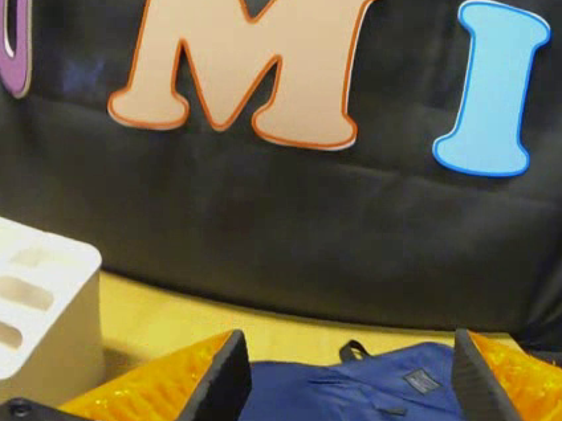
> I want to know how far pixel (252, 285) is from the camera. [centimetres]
69.1 cm.
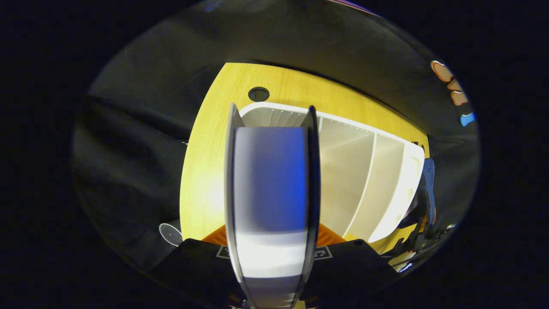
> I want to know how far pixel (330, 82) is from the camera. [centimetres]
36.5 cm.
